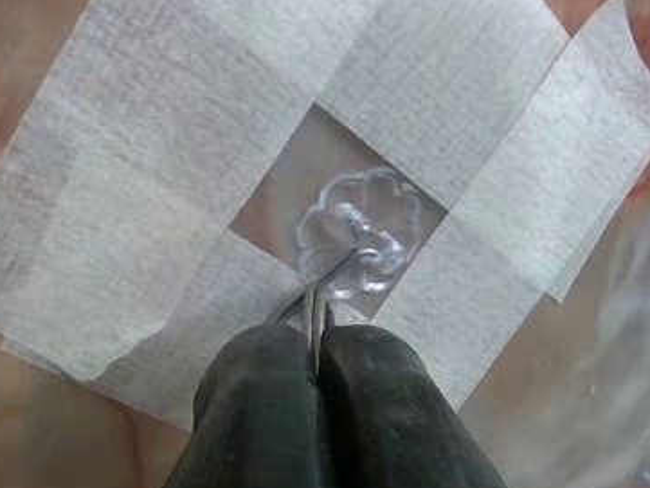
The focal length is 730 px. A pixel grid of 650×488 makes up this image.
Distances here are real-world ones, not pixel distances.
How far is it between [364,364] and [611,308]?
93 mm

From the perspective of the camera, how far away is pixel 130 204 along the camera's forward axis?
102 mm

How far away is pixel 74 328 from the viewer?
104mm

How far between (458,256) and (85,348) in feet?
0.220

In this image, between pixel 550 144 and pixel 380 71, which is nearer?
pixel 380 71

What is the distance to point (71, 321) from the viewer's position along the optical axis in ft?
0.340

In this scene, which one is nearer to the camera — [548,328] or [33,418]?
[33,418]

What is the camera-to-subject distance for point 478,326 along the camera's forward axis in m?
0.142

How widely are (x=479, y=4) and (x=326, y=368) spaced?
0.062m

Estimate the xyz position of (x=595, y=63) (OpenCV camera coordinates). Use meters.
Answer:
(0.045, -0.030, 0.132)

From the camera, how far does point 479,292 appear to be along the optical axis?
0.456 feet

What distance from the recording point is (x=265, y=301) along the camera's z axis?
4.70 inches

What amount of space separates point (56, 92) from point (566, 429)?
0.133 metres

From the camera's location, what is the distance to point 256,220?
0.113 meters

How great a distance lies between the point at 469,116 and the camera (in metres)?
0.123

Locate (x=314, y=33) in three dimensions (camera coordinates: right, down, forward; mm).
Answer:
(-2, -30, 106)

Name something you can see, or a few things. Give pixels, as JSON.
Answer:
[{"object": "taped clear hook", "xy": [357, 234]}]

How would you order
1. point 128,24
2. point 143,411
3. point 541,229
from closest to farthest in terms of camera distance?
point 128,24
point 143,411
point 541,229
